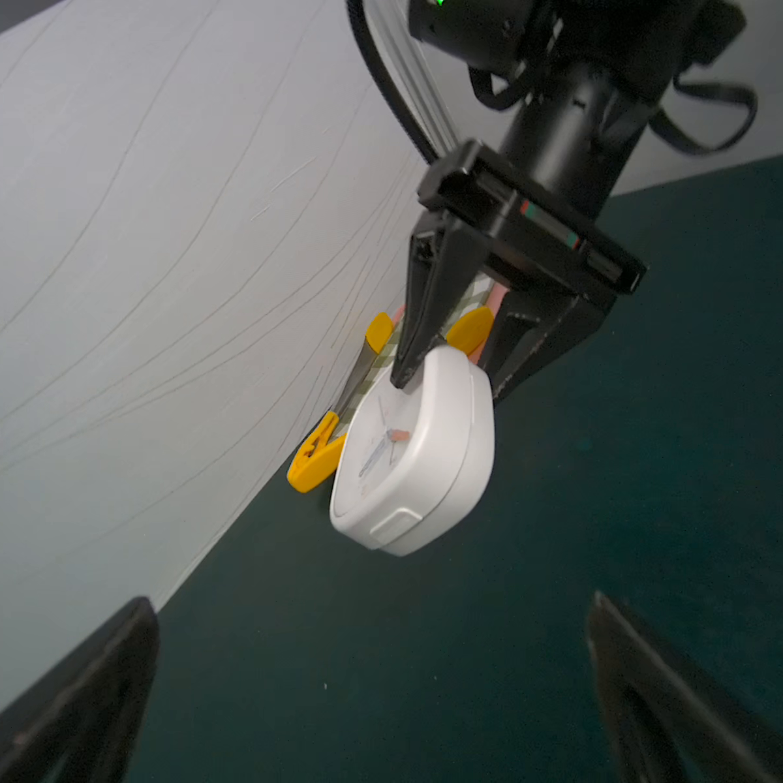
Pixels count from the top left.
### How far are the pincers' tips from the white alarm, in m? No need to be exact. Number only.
0.06

